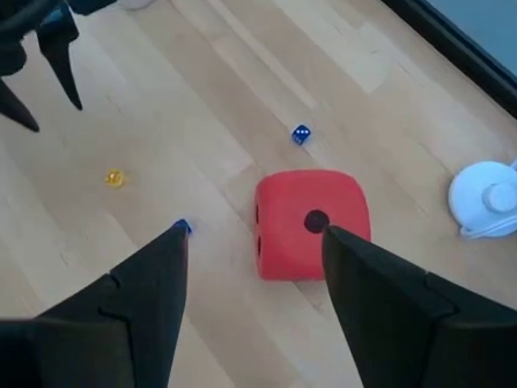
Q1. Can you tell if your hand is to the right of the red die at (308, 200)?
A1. no

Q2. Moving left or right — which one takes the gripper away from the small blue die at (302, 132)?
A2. left

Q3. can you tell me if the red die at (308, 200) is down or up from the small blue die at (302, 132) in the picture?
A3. down

